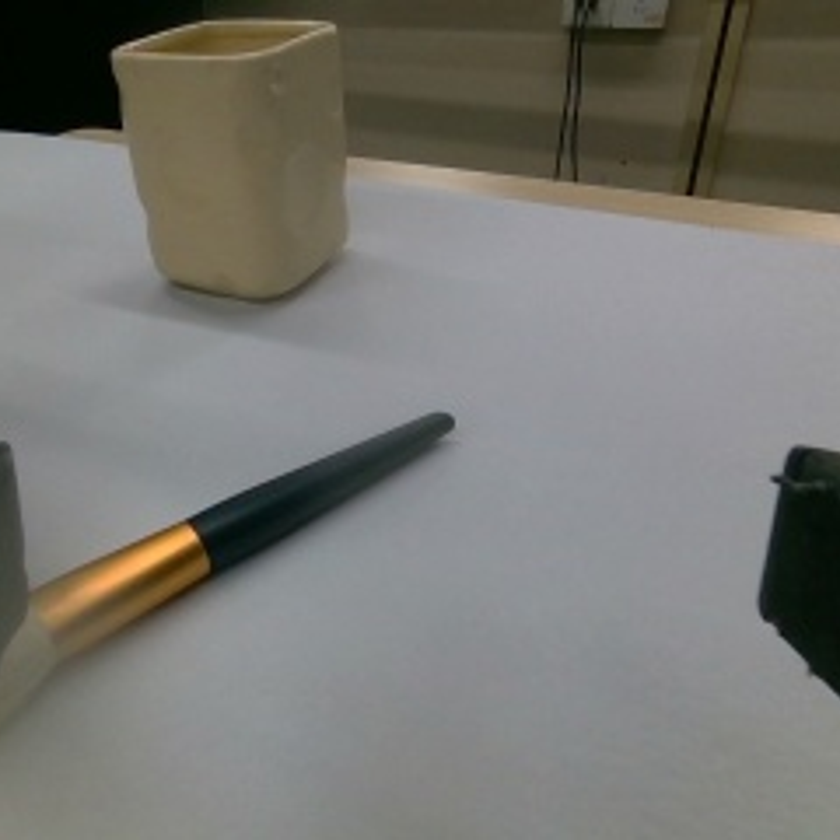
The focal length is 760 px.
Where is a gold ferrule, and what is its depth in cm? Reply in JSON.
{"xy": [113, 589], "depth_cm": 20.2}
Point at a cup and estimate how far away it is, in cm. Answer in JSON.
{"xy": [232, 82], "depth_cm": 29.6}
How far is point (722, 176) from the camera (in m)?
1.35
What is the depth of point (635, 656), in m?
0.19
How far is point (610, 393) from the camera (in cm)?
28.1
